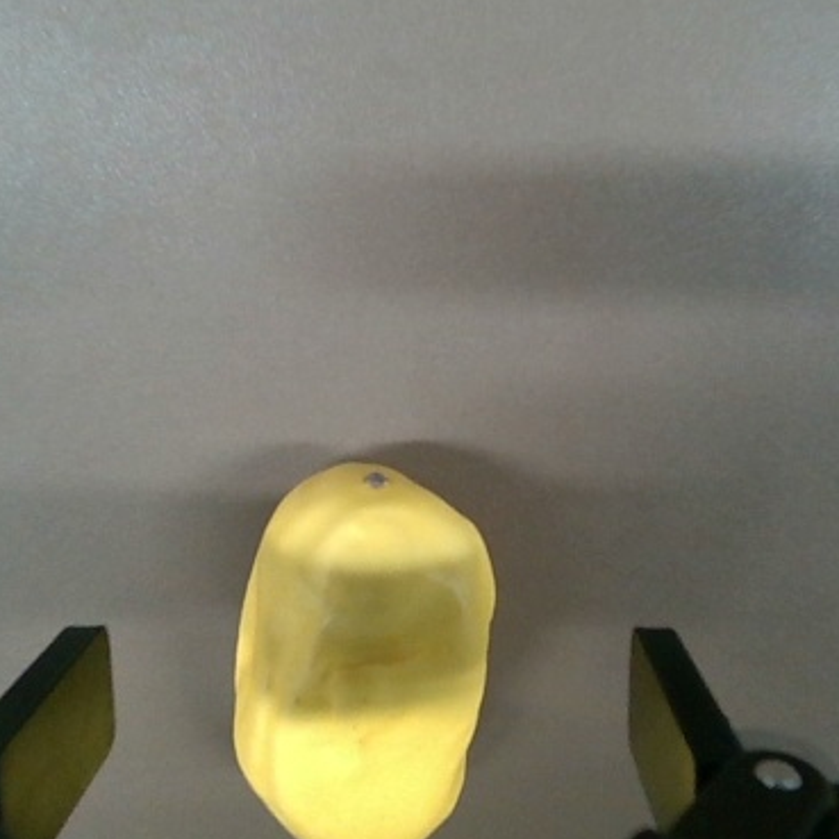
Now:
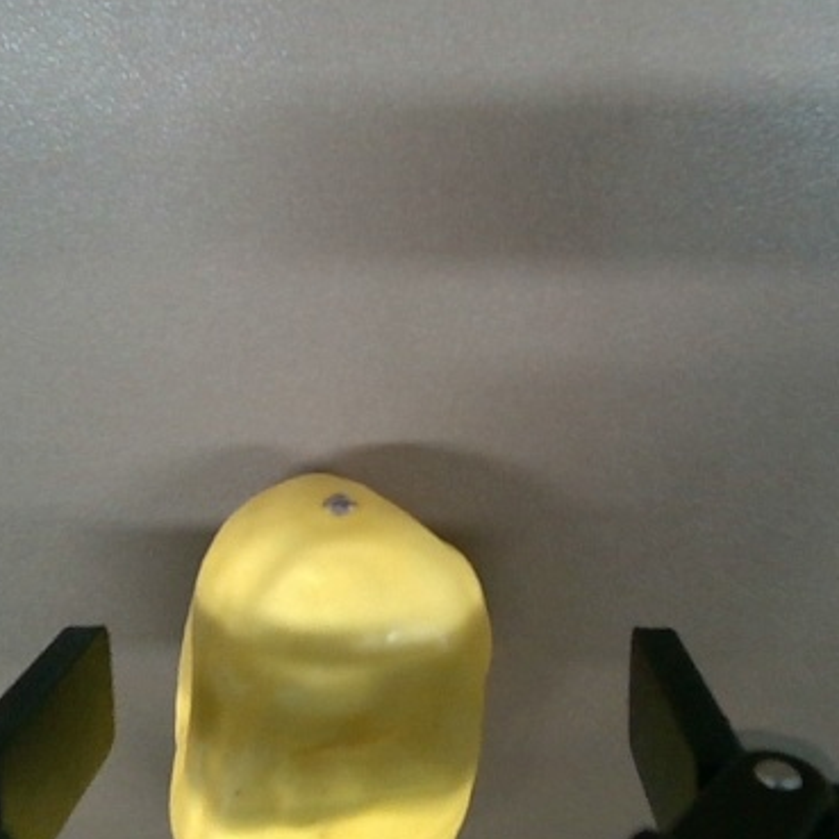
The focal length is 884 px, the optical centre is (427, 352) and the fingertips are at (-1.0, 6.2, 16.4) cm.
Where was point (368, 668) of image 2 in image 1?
[400, 603]
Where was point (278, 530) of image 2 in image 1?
[329, 499]
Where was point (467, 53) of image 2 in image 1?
[478, 129]
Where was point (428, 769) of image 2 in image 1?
[446, 684]
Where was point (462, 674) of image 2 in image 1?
[474, 610]
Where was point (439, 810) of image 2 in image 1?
[454, 721]
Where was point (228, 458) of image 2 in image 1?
[279, 452]
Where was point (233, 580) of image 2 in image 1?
[294, 535]
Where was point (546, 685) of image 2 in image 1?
[541, 642]
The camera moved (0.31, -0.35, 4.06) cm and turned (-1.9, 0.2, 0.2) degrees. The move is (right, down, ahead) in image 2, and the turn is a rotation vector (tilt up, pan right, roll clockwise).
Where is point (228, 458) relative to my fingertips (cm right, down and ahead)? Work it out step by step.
Match in image 1: (279, 452)
Lens distortion: small
Without the rotation = (279, 452) rotated by (1.9, -0.2, -0.2) degrees = (277, 423)
Parallax in x = 277 - 228 = 49 px
Pixels from centre = 277 - 427 = -150 px
Depth = (focal length × move right - pixels from centre × move ahead) / parallax = (884 × 0.31 - (-150) × 4.06) / 49 = (274.04 - (-609)) / 49 = 883.04 / 49 = 18.0 cm
Right of the camera = (x - centre x) × depth / focal length = (228 - 427) × 18.0 / 884 = -4.1 cm
Down from the camera = (y - centre y) × depth / focal length = (458 - 352) × 18.0 / 884 = 2.2 cm
From the fingertips = (right, down, depth) - fingertips = (-4.1, 2.2, 18.0) - (-1.0, 6.2, 16.4) = (-3.1, -4.0, 1.6) cm
Between the fingers? no
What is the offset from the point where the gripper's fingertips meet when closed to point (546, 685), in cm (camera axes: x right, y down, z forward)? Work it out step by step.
Match in image 1: (541, 642)
Lens distortion: small
Without the rotation = (541, 642) rotated by (1.9, -0.2, -0.2) degrees = (538, 609)
Parallax in y = 609 - 685 = -76 px
Pixels from centre = 609 - 352 = 257 px
Depth = (focal length × move down - pixels from centre × move ahead) / parallax = (884 × (-0.35) - 257 × 4.06) / (-76) = (-309.4 - 1043.42) / (-76) = -1352.82 / (-76) = 17.8 cm
Right of the camera = (x - centre x) × depth / focal length = (546 - 427) × 17.8 / 884 = 2.4 cm
Down from the camera = (y - centre y) × depth / focal length = (685 - 352) × 17.8 / 884 = 6.7 cm
From the fingertips = (right, down, depth) - fingertips = (2.4, 6.7, 17.8) - (-1.0, 6.2, 16.4) = (3.4, 0.5, 1.4) cm
Between the fingers? maybe
